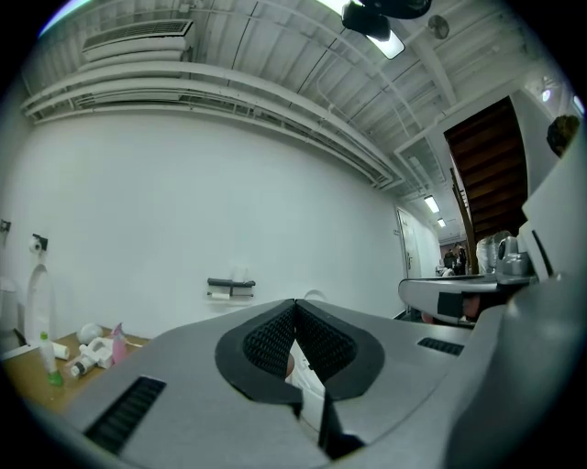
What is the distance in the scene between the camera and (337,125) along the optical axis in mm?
1194

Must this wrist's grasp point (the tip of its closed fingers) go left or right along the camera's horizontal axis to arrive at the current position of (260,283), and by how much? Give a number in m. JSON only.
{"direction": "left", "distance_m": 0.242}

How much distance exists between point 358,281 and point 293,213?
107.2 centimetres

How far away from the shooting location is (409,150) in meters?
1.506

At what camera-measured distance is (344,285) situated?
134.7 cm

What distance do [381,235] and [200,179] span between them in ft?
7.723

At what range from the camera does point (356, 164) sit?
1.745 metres

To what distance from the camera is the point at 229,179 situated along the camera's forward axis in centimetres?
103.3

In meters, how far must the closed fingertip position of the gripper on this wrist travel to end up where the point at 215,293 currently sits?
0.911

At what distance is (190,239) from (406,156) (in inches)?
110.88

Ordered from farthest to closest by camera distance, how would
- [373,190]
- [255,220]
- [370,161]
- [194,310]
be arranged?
1. [373,190]
2. [370,161]
3. [255,220]
4. [194,310]

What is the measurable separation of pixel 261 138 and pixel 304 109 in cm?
63.7

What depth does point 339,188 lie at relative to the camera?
167.9cm

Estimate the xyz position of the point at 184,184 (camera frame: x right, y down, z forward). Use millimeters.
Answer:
(-813, -375, 855)

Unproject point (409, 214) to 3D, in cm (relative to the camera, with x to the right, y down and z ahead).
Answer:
(294.8, -49.4, 288.3)

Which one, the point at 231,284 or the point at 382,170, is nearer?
the point at 231,284

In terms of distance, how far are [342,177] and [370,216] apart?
707 millimetres

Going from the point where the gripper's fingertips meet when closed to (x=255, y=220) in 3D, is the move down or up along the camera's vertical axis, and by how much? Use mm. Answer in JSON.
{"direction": "up", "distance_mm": 163}

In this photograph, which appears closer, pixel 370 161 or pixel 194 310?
pixel 194 310

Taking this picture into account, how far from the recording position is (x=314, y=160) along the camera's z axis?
1.571 metres

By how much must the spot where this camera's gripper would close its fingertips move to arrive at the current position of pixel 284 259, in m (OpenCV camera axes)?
(-0.074, 0.153, 0.995)

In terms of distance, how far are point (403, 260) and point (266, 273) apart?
2609mm

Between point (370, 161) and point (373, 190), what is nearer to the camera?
point (370, 161)

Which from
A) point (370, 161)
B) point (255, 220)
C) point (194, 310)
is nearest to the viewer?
point (194, 310)

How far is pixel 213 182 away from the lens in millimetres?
963

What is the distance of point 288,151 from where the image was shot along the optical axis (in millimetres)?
1411

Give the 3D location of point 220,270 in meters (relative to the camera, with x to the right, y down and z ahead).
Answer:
(-0.490, 0.248, 0.862)
